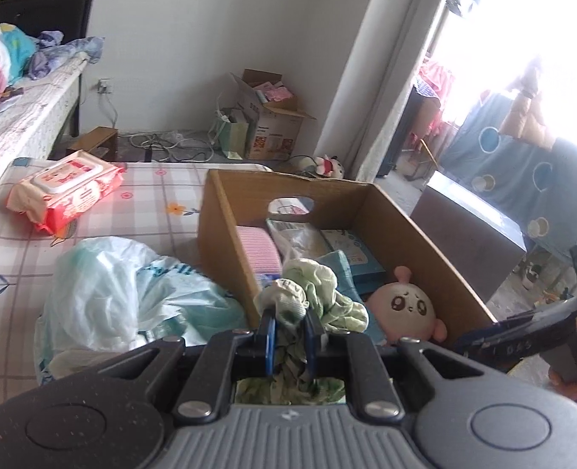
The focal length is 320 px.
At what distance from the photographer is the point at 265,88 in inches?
70.69

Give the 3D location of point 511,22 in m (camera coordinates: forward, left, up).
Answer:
(1.507, -1.652, 1.595)

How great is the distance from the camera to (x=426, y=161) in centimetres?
255.7

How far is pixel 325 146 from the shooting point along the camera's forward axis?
1.783 m

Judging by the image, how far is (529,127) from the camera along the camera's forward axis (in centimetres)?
141.9

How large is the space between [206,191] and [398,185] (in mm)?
2134

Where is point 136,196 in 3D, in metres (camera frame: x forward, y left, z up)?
(0.506, 0.266, 0.067)

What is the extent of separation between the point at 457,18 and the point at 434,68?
52.6 cm

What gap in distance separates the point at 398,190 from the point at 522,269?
1.089m

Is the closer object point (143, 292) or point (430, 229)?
point (143, 292)

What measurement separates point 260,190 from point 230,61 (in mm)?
1693

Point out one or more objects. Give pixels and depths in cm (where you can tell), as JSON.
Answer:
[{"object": "dark cabinet", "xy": [468, 225], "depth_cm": 121.0}, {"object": "open cardboard box", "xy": [239, 195], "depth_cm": 45.5}, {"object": "floor carton", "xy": [273, 122], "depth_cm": 176.8}, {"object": "crumpled green patterned cloth", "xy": [315, 288], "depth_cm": 14.2}, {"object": "plaid bed sheet", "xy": [1, 250]}, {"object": "pink round-faced plush doll", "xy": [406, 306], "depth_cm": 37.8}]

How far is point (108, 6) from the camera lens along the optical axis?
1200 millimetres

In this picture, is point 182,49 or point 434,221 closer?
point 434,221

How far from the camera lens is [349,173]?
1930 millimetres

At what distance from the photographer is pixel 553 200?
1.569m

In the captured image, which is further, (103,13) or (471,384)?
(103,13)

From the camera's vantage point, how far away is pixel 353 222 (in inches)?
22.66
